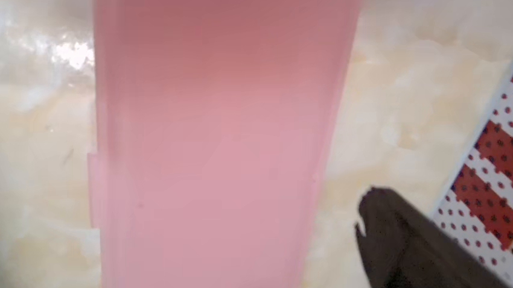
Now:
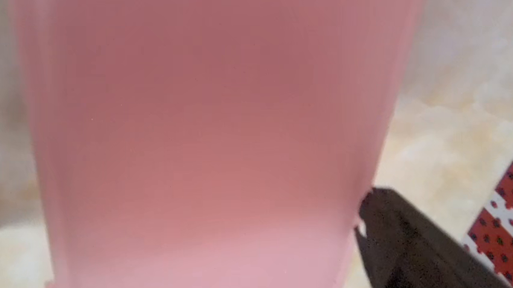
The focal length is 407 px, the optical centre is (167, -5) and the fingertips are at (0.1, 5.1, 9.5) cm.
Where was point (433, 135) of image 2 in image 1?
[424, 66]
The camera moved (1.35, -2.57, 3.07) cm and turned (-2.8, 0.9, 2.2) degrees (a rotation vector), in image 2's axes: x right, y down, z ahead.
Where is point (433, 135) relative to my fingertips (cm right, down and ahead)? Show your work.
Match in image 1: (424, 66)
Lens distortion: small
Corrected for the turn = (424, 66) rotated by (2.8, -0.9, -2.2) degrees = (416, 35)
Shift in y = 35 - 135 = -100 px
Pixels from centre = 35 - (-5) = 40 px
Depth = (focal length * move down - pixels from centre * move ahead) / shift = (407 * (-2.57) - 40 * 3.07) / (-100) = (-1045.99 - 122.8) / (-100) = -1168.79 / (-100) = 11.7 cm
Right of the camera ~ 7.7 cm
Down from the camera ~ 3.8 cm
Offset = (right, down, depth) - fingertips = (7.7, 3.8, 11.7) - (0.1, 5.1, 9.5) = (7.6, -1.3, 2.2) cm
If I closed now, would that point be between the fingertips? no
